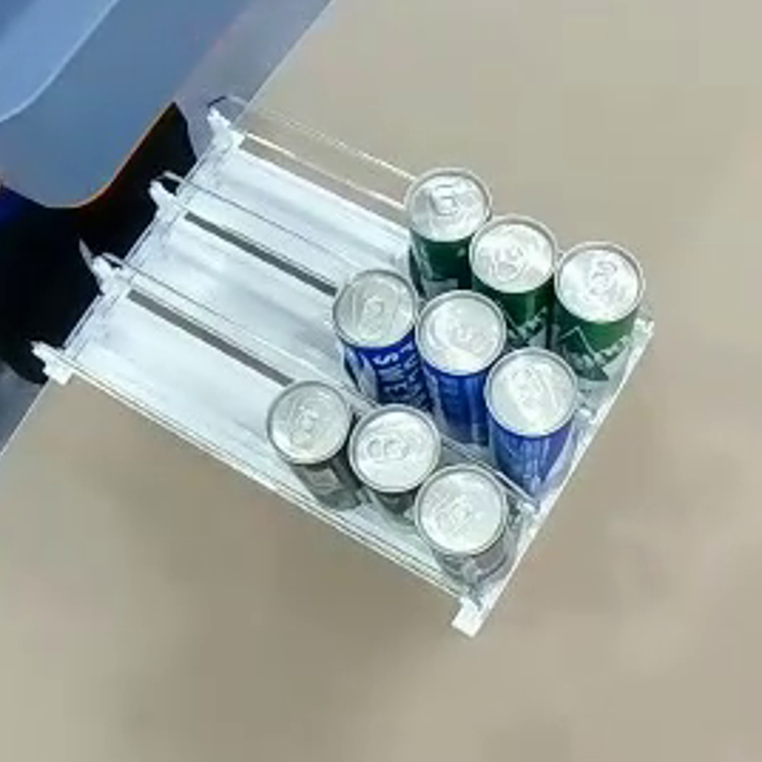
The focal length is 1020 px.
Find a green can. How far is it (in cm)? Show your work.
Location: (601, 282)
Opposite edges: (555, 317), (635, 317)
Apparent size = 635 − 555 = 80 px
Actual size ≈ 4.6 cm
Depth = focal length × actual size / apparent size = 1020 × 4.6 / 80 = 58.6 cm
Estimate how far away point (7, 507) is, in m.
0.720
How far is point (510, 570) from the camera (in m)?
0.662
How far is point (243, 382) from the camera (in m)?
0.722
